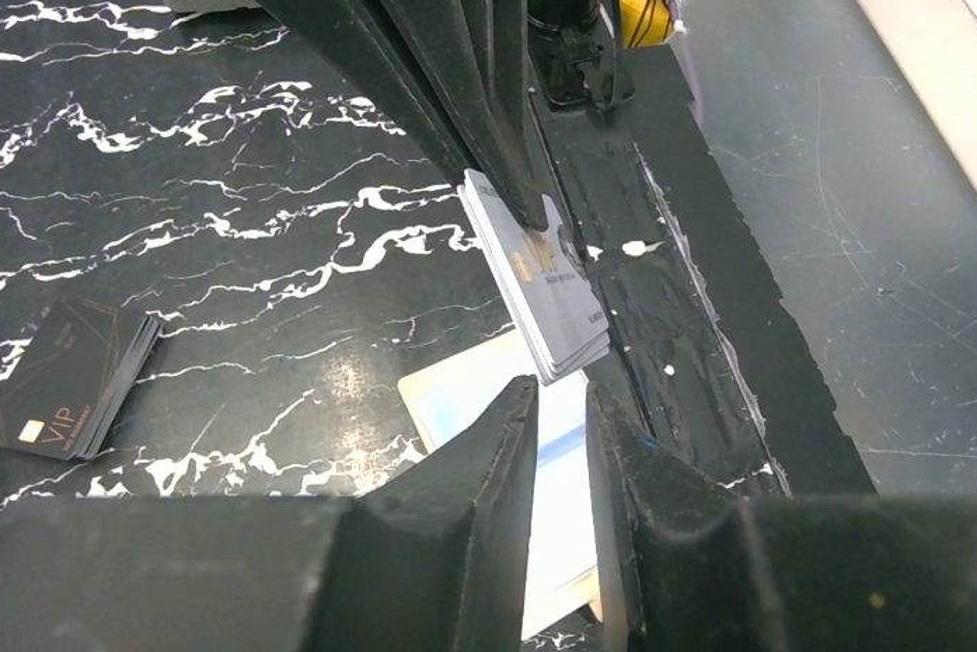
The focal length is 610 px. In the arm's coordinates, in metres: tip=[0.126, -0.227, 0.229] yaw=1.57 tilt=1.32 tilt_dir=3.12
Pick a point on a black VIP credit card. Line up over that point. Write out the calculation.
Black VIP credit card: pixel (52, 405)
Spot straight below the gripper: (558, 393)
Gap right in the picture ≈ -0.262 m
Gap up in the picture ≈ 0.050 m
Picture right, in the arm's axes = (cos(yaw), sin(yaw)) = (cos(1.57), sin(1.57)) = (0.001, 1.000)
Picture up, in the arm's axes = (-sin(yaw), cos(yaw)) = (-1.000, 0.001)
Move = gap right * picture right + gap up * picture up = -0.262 * (0.001, 1.000) + 0.050 * (-1.000, 0.001) = (-0.050, -0.262) m
Goal = tip + move = (0.126, -0.227) + (-0.050, -0.262) = (0.076, -0.489) m
Length of the move = sqrt((-0.050)^2 + (-0.262)^2) = 0.267 m
Lined up to begin with (within 0.02 m)? 0.267 >= 0.02, so no
